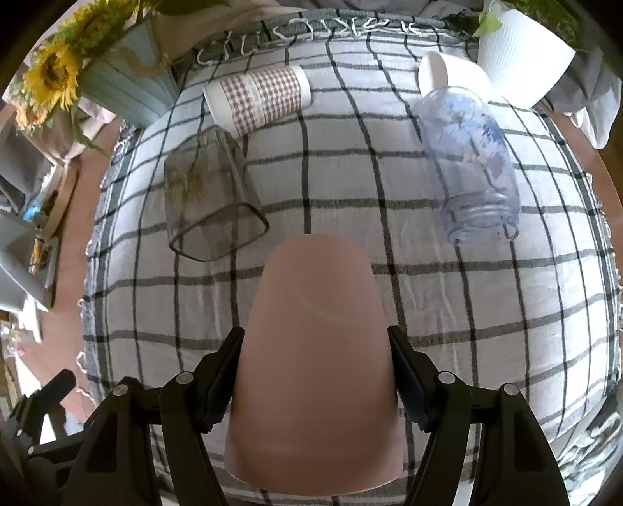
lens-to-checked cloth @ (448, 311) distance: 15.3 cm
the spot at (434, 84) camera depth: 17.0 cm
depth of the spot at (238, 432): 6.8 cm
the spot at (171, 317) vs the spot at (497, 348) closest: The spot at (497, 348)
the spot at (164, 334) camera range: 17.7 cm
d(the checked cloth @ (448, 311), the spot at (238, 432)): 15.2 cm
